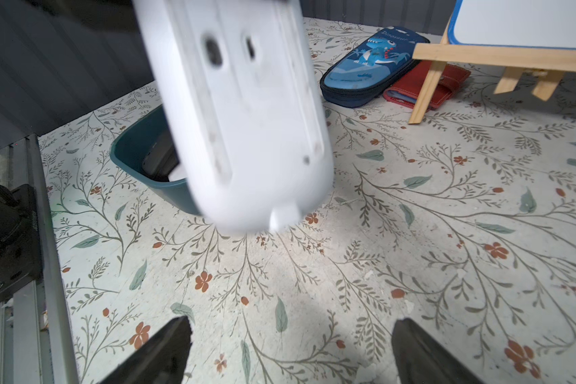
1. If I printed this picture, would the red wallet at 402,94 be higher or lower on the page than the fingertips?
Higher
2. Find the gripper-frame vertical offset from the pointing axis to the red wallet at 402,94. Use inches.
up 2.7
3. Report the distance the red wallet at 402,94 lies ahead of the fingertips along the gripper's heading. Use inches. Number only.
12.0
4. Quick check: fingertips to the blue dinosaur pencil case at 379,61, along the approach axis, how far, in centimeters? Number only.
34.9
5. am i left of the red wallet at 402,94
Yes
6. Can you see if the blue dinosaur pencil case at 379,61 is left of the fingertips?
No
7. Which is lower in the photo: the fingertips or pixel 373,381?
Pixel 373,381
